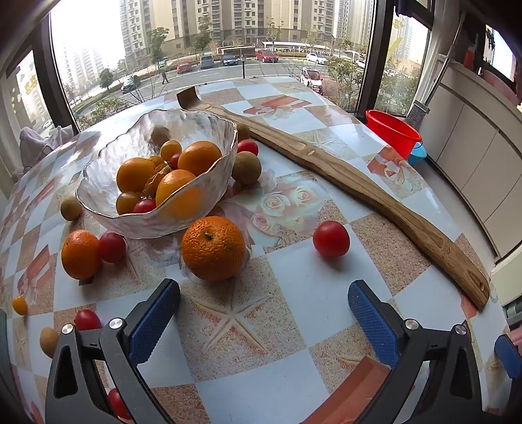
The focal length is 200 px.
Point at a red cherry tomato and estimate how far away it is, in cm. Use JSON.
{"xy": [330, 239], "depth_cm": 11.4}
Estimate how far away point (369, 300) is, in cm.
8.4
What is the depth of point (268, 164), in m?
0.179
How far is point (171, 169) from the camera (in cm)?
15.0
